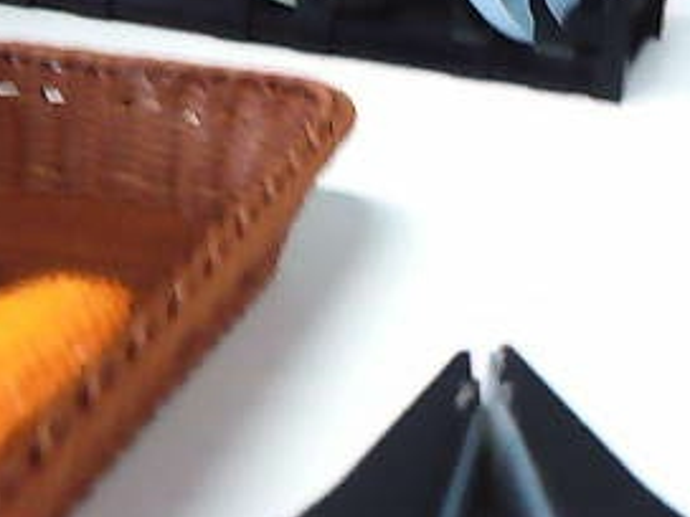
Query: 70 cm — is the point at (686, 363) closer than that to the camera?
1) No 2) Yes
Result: 2
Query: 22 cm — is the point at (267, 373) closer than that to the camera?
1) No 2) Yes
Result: 1
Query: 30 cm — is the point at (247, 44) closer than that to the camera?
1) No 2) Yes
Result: 1
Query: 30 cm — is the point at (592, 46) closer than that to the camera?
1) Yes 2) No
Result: 2
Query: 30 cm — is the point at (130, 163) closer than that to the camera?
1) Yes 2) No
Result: 2
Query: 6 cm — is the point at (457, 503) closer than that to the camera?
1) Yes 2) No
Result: 2
